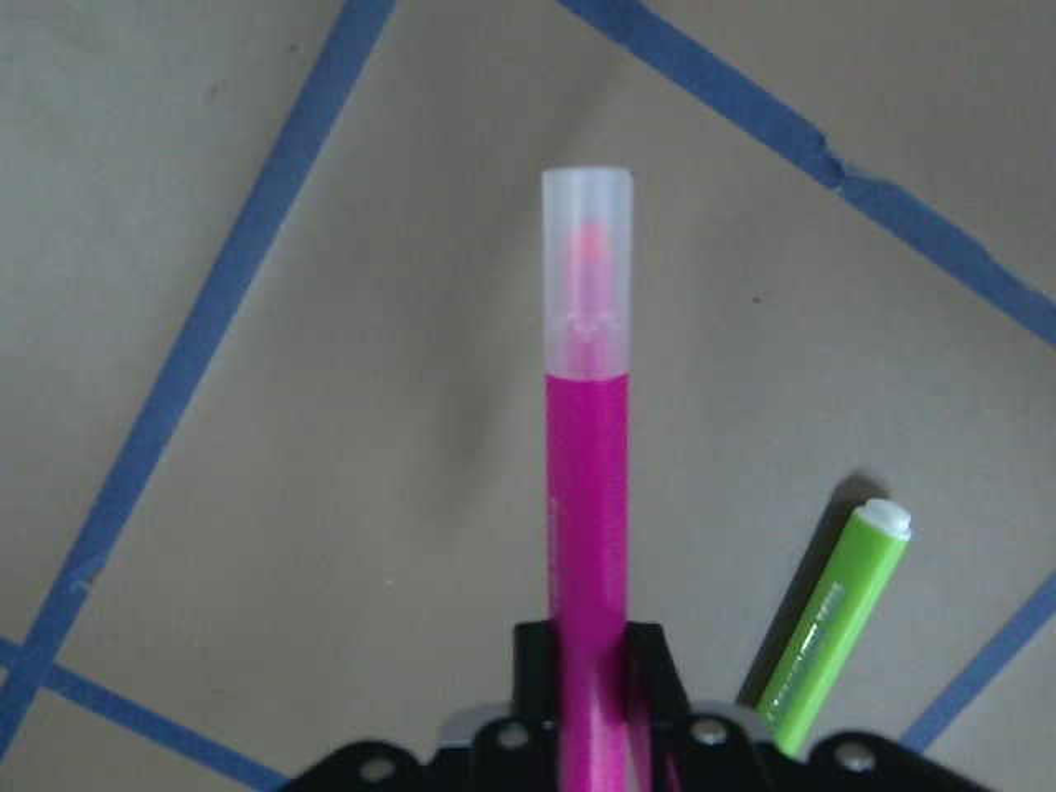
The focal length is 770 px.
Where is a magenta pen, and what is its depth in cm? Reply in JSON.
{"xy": [584, 198], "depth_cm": 12.8}
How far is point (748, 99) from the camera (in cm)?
18.1
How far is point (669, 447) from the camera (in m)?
0.21
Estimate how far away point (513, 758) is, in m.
0.11
